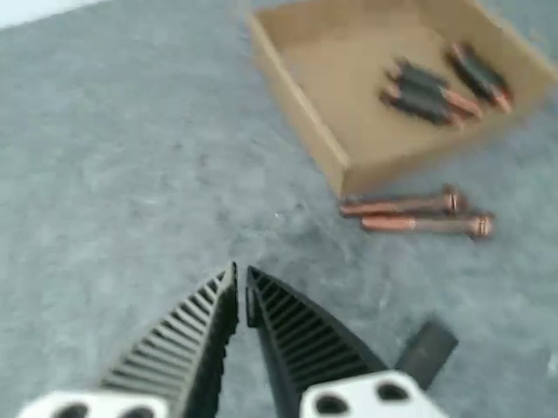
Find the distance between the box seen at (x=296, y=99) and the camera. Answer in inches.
9.6

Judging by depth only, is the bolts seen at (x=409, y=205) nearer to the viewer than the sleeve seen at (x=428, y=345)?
Nope.

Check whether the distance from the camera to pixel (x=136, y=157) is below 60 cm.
Yep.

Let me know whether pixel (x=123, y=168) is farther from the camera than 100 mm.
Yep.

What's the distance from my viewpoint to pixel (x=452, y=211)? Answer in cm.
23.1

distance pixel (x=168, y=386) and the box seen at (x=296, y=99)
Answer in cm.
19.9

